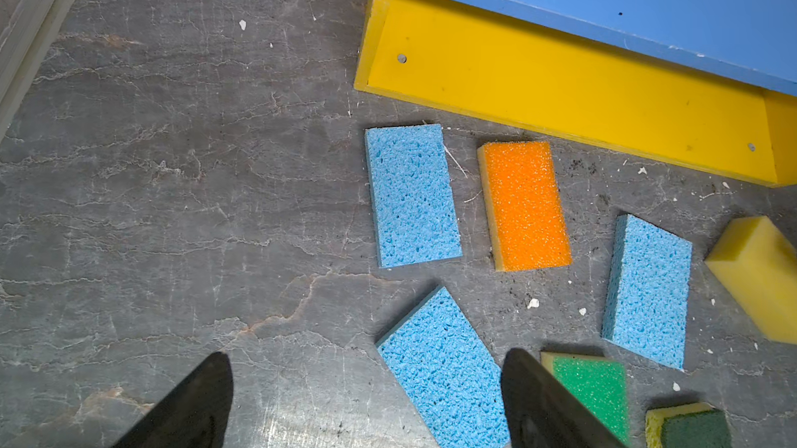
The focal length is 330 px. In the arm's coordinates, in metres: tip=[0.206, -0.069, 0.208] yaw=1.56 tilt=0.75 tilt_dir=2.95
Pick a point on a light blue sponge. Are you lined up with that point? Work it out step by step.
Light blue sponge: pixel (646, 310)
Going straight down, the gripper lands at: (324, 316)
Error right in the picture ≈ 0.305 m
Error up in the picture ≈ -0.001 m
Picture right, in the arm's axes = (cos(yaw), sin(yaw)) = (cos(1.56), sin(1.56)) = (0.011, 1.000)
Picture up, in the arm's axes = (-sin(yaw), cos(yaw)) = (-1.000, 0.011)
Move = error right × picture right + error up × picture up = 0.305 × (0.011, 1.000) + (-0.001) × (-1.000, 0.011) = (0.004, 0.305) m
New position = tip + move = (0.206, -0.069) + (0.004, 0.305) = (0.210, 0.236) m
Distance to move = √(0.004² + 0.305²) = 0.305 m
Lined up (within 0.02 m)? 0.305 ≥ 0.02, so no
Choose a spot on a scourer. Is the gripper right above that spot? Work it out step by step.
Scourer: pixel (520, 188)
Going straight down, the gripper lands at: (324, 316)
Error right in the picture ≈ 0.181 m
Error up in the picture ≈ 0.106 m
Picture right, in the arm's axes = (cos(yaw), sin(yaw)) = (cos(1.56), sin(1.56)) = (0.011, 1.000)
Picture up, in the arm's axes = (-sin(yaw), cos(yaw)) = (-1.000, 0.011)
Move = error right × picture right + error up × picture up = 0.181 × (0.011, 1.000) + 0.106 × (-1.000, 0.011) = (-0.104, 0.182) m
New position = tip + move = (0.206, -0.069) + (-0.104, 0.182) = (0.102, 0.113) m
Distance to move = √((-0.104)² + 0.182²) = 0.210 m
Lined up (within 0.02 m)? 0.210 ≥ 0.02, so no
